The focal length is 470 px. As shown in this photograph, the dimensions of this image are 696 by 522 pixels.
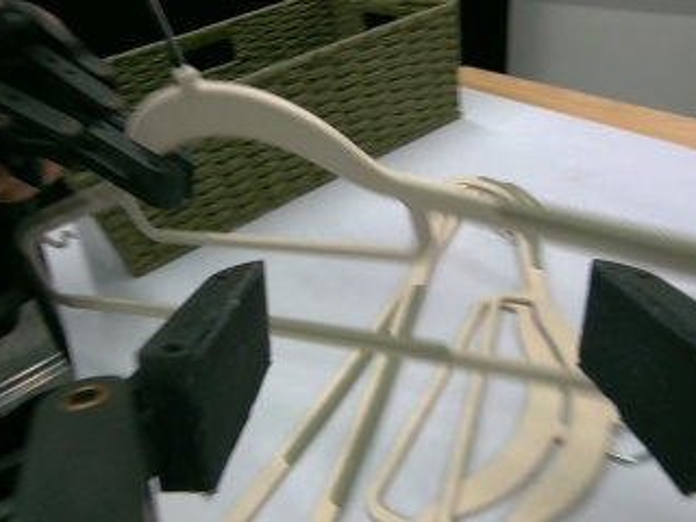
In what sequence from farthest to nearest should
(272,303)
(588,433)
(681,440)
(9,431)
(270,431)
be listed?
(9,431) → (272,303) → (270,431) → (588,433) → (681,440)

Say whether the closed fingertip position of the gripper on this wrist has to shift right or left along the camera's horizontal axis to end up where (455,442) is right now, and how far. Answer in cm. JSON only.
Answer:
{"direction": "right", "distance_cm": 3.6}

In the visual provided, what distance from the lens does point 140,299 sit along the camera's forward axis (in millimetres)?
385

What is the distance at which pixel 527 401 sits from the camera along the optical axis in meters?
0.241

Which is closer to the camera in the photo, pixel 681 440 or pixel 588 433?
pixel 681 440

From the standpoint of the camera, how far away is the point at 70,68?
0.219 metres

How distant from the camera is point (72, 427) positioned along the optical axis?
6.4 cm

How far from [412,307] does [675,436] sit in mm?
238

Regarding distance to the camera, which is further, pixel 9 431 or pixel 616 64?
pixel 616 64

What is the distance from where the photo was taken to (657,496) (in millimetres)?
193

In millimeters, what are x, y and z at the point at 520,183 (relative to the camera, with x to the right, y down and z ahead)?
(149, -67, 396)

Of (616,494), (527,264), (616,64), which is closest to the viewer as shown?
(616,494)

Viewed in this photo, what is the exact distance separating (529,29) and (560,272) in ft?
5.081

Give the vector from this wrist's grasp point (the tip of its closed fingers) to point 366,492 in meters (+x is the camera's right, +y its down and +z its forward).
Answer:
(-0.008, 0.104, 0.114)

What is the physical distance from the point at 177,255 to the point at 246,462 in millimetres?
218

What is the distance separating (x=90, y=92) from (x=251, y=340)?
178 mm

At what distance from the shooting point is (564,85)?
1.548 meters

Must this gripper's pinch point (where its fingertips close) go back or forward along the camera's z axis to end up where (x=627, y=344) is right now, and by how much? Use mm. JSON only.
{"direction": "back", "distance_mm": 26}

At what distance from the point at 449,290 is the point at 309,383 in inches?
4.37

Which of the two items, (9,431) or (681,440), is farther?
(9,431)

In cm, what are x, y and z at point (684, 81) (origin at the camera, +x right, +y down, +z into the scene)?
(94.7, -50.7, 125.4)

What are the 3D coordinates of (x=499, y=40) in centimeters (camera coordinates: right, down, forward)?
(45.7, -66.8, 139.1)

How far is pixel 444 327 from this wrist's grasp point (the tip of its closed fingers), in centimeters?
19.0

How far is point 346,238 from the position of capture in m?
0.388

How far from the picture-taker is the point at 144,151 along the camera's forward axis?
20.4 cm

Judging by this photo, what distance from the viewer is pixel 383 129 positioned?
18.46 inches

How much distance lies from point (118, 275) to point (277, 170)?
6.40 inches
